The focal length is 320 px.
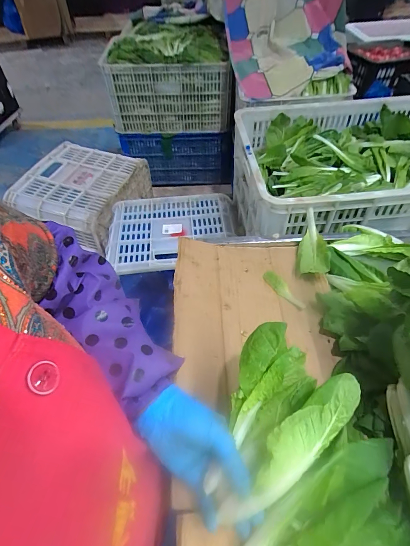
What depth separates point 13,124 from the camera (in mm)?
2099

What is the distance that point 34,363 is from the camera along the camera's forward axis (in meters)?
0.185

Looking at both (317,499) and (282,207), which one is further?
(282,207)

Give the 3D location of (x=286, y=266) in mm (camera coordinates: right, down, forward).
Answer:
(159, -12, 618)

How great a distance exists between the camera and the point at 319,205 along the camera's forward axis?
25.58 inches

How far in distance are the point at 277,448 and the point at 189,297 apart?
0.946 feet

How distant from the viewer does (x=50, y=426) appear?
0.183 meters

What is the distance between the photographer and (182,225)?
970mm

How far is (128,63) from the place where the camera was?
48.84 inches

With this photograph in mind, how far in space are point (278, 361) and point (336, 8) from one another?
1591 millimetres

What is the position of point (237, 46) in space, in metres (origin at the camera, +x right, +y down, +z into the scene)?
(0.124, -0.871, 1.220)

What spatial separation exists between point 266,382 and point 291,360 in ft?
0.119

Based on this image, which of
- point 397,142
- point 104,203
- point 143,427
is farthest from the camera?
point 104,203

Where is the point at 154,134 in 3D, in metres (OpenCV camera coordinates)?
(-0.240, -0.658, 1.506)

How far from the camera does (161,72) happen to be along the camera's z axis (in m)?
1.268

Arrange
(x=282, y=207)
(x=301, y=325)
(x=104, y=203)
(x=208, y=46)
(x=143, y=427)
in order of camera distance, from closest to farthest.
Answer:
(x=143, y=427) → (x=301, y=325) → (x=282, y=207) → (x=104, y=203) → (x=208, y=46)

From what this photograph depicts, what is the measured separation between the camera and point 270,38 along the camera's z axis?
1.241 m

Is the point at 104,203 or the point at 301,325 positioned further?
the point at 104,203

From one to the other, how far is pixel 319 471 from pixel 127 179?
1013 millimetres

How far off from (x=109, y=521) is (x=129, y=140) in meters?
1.595

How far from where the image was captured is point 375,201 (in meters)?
0.656

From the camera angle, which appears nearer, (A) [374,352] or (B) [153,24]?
(A) [374,352]

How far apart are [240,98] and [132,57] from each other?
0.481 meters
